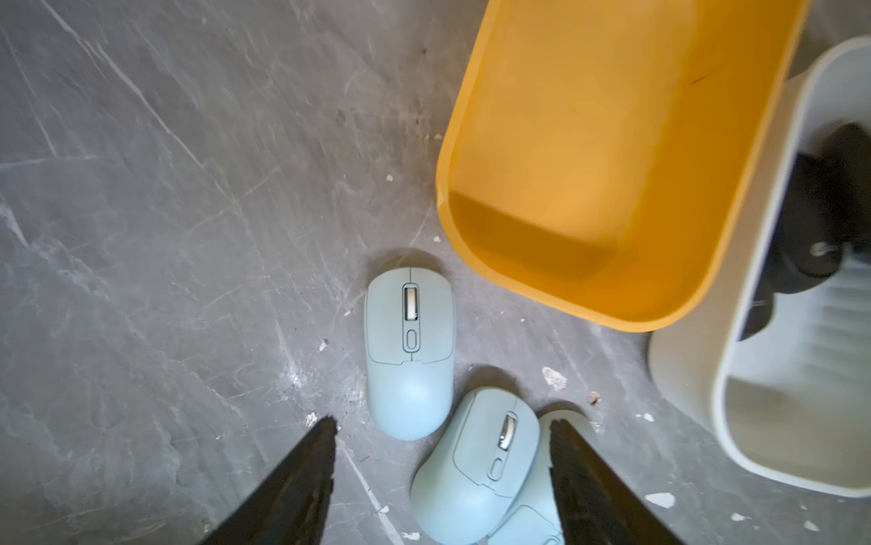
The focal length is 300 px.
Prompt: Poking the yellow bin located at (x=618, y=99) so it moves away from the image's vertical centre line: left or right side?
Response: left

Prompt: If the robot grabbed at the view's centre and missed the yellow bin located at (x=618, y=99), which way should the next attempt move, left or right?
Response: right

